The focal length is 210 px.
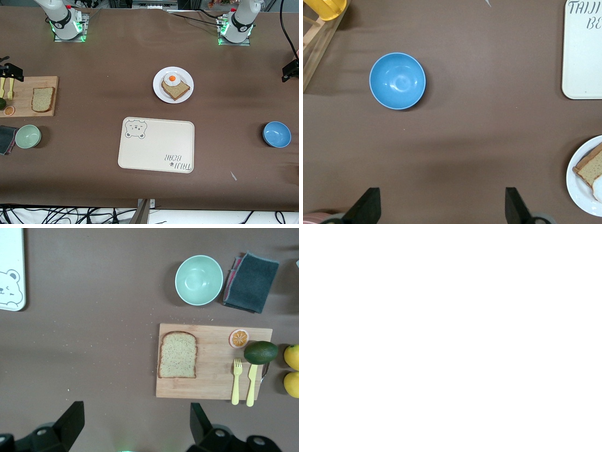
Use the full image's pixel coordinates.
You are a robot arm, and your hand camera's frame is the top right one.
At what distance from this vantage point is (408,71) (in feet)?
1.767

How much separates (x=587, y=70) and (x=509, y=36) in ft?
0.729

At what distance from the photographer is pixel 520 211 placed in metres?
0.115

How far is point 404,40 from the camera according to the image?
1.794 ft

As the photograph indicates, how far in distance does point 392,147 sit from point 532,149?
1.234 feet

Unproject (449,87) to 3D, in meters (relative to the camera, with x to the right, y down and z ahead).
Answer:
(-0.008, -0.064, 0.553)

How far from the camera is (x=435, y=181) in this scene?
0.575m

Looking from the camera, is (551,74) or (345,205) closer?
(551,74)

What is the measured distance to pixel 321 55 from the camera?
1.801 feet

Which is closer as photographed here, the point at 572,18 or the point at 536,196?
the point at 572,18

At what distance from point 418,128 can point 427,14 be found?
0.294 metres

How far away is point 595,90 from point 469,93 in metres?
0.331

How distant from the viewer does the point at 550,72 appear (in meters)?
0.542

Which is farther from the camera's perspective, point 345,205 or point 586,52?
point 345,205

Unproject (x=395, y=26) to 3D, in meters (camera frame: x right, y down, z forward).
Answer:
(-0.148, -0.221, 0.545)

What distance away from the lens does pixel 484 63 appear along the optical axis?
0.546 meters

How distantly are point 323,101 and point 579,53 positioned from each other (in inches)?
26.86

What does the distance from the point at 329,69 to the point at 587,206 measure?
767 millimetres

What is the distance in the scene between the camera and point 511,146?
56.1 cm

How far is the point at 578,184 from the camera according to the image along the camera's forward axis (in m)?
0.541

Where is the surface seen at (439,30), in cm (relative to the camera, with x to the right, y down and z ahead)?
(-3.4, -21.0, 54.2)
